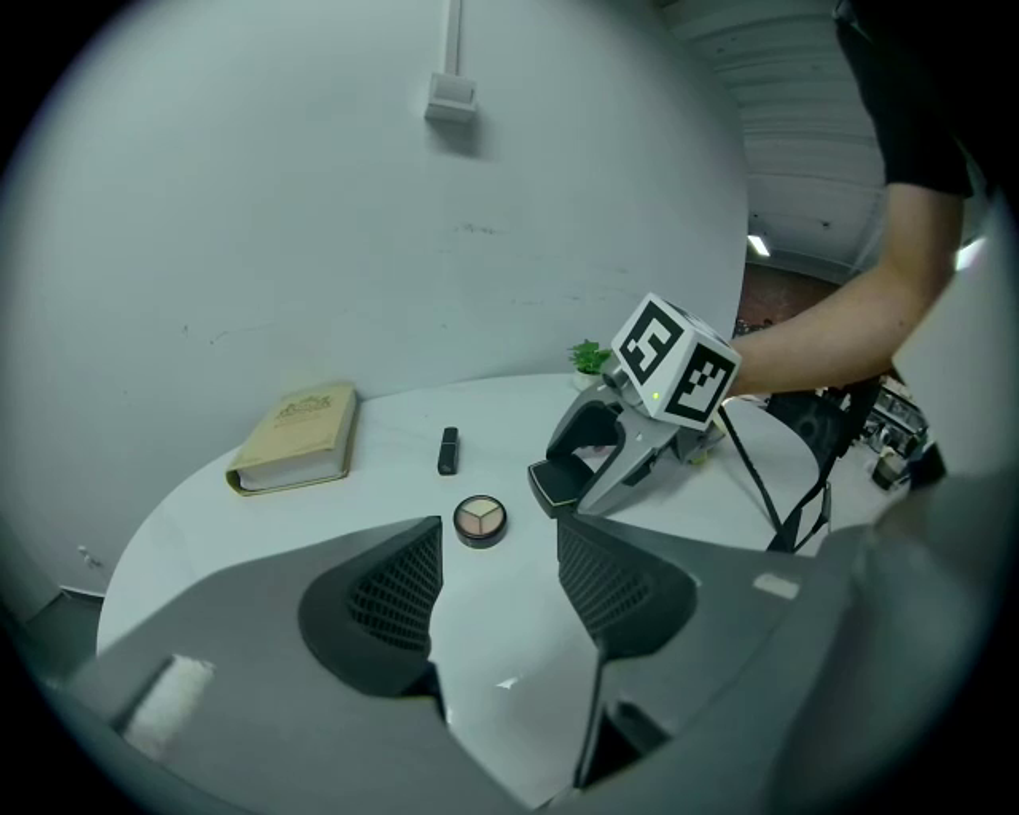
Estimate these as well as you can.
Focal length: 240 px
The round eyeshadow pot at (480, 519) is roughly 48 millimeters across.
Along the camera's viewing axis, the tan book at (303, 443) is 244 millimeters out.
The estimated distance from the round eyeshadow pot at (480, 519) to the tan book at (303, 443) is 236 millimeters.
